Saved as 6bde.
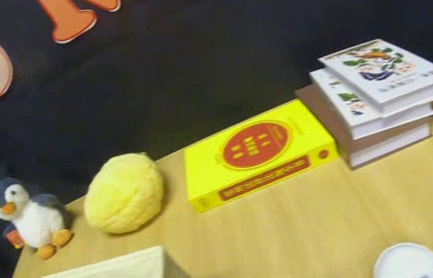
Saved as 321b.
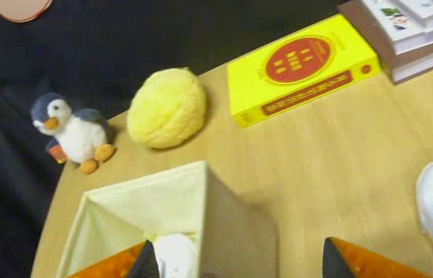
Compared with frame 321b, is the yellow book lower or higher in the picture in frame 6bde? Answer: lower
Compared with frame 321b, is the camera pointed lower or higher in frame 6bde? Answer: higher
